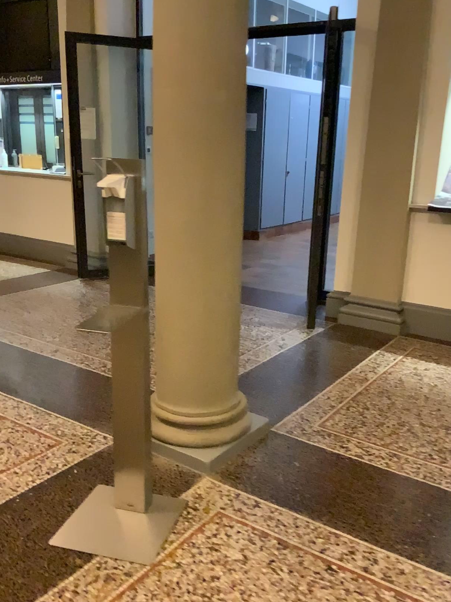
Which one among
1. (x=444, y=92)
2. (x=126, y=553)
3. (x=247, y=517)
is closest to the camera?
(x=126, y=553)

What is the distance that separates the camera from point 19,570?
2.02 meters

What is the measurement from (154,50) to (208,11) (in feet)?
0.84

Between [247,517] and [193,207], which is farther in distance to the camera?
[193,207]

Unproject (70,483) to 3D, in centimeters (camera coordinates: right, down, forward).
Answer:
(-65, 77, 252)

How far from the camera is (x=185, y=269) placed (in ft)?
8.47

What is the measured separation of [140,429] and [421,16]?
140 inches

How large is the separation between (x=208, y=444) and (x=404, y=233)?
258 centimetres

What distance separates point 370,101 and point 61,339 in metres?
2.83

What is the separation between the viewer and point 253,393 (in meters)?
3.47

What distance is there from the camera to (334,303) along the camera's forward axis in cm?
491

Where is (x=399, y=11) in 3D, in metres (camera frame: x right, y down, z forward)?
(1.22, -2.03, 4.23)

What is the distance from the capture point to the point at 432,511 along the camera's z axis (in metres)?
2.38

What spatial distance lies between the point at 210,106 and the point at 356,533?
1.73 meters

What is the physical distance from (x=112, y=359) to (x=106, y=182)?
2.11 ft

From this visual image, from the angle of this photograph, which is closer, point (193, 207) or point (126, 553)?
point (126, 553)

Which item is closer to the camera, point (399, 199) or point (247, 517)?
point (247, 517)

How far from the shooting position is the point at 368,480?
259 cm

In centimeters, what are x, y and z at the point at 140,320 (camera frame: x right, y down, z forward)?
(-30, 7, 212)

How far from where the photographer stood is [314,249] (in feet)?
15.9

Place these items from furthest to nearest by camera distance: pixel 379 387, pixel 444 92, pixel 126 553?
pixel 444 92 > pixel 379 387 > pixel 126 553

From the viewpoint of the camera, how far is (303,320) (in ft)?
15.6

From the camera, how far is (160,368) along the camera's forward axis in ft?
8.95
